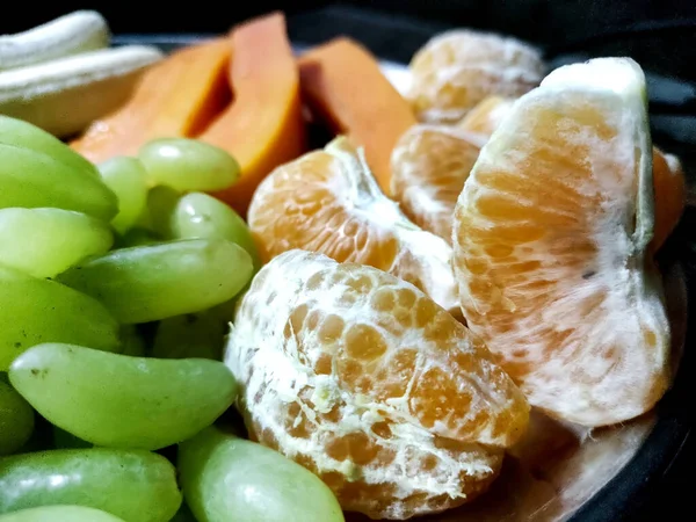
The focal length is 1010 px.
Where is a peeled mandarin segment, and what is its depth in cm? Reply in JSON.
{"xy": [568, 246], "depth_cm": 12.8}
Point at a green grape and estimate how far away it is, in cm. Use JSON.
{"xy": [123, 394], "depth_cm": 12.1}
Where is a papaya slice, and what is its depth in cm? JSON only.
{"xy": [260, 108], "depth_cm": 21.0}
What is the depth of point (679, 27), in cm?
16.7
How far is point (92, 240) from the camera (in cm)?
13.2
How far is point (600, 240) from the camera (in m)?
0.128
